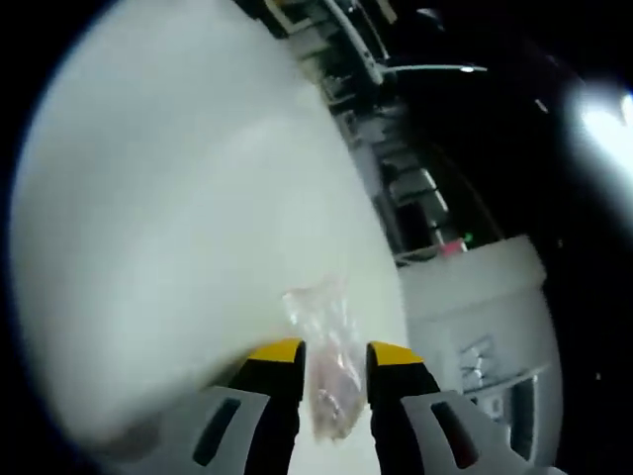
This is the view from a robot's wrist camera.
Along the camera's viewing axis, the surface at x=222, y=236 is 4.0 in out.
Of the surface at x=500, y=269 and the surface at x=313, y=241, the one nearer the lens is the surface at x=313, y=241.
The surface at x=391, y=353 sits 3.5 in from the camera.
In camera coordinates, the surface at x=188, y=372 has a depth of 2.4 in.
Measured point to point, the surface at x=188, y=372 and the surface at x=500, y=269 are 118.0 in apart.
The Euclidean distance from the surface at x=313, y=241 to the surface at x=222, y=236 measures 4.3 in.
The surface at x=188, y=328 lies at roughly 2.7 in from the camera.
